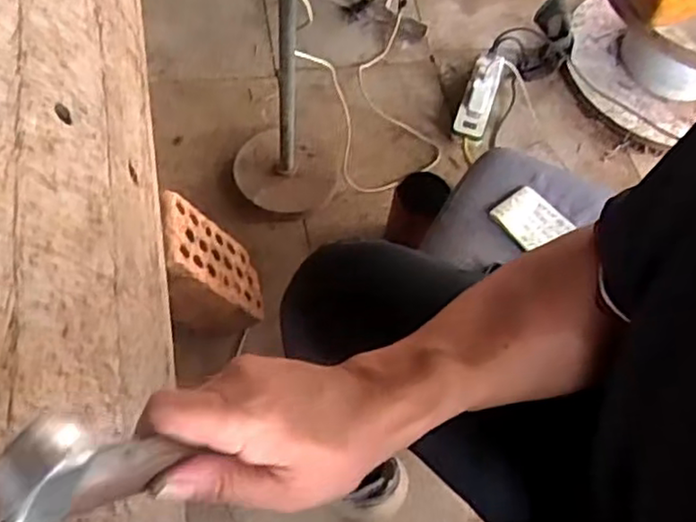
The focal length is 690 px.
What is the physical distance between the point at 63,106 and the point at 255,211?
0.602 metres

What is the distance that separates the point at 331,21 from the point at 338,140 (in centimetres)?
28.2

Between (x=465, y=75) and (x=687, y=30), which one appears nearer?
(x=687, y=30)

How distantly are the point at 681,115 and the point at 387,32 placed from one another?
0.555 metres

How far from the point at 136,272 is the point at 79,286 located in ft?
0.262

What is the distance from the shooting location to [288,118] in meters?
1.023

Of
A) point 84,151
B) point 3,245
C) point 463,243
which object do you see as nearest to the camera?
point 3,245

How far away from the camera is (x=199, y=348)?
0.984 m

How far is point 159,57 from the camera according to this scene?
1221 millimetres

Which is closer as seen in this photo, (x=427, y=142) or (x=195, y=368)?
(x=195, y=368)

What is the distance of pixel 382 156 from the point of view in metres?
1.183

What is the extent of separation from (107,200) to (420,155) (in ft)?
2.495

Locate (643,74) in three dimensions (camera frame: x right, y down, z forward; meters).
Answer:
(0.540, -0.340, 1.255)

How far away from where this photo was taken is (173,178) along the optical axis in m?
1.114

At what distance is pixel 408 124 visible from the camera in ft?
3.982

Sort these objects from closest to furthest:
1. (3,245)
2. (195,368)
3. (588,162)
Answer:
(3,245) < (195,368) < (588,162)

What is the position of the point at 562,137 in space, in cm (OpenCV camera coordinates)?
(38.1, -21.9, 122.0)

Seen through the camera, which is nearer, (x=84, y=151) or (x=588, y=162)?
(x=84, y=151)

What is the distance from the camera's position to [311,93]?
123.1cm

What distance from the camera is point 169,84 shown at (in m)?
1.210

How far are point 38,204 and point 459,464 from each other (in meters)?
0.362

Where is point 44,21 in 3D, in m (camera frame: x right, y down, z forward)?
(-0.225, -0.178, 0.516)

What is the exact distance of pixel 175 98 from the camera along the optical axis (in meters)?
1.193
